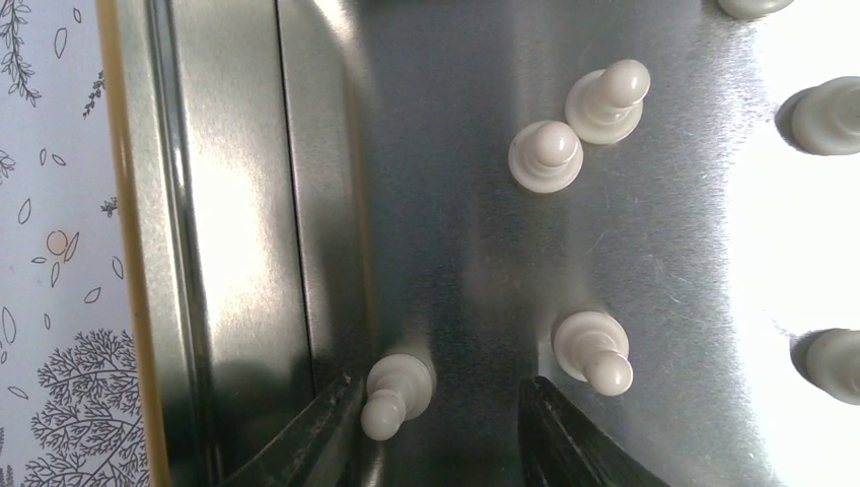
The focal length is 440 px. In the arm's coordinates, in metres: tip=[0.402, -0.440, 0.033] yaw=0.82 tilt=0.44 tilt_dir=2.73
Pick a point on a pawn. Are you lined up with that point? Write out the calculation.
Pawn: pixel (589, 342)
Where the gripper would land: (448, 381)
Error right in the picture ≈ 0.032 m
Error up in the picture ≈ 0.013 m
Picture right, in the arm's axes = (cos(yaw), sin(yaw)) = (cos(0.82), sin(0.82)) = (0.682, 0.731)
Picture up, in the arm's axes = (-sin(yaw), cos(yaw)) = (-0.731, 0.682)
Move = error right * picture right + error up * picture up = 0.032 * (0.682, 0.731) + 0.013 * (-0.731, 0.682) = (0.012, 0.032) m
New position = tip + move = (0.402, -0.440) + (0.012, 0.032) = (0.414, -0.408) m
Distance to move = sqrt(0.012^2 + 0.032^2) = 0.034 m
Lined up (within 0.02 m)? 0.034 >= 0.02, so no
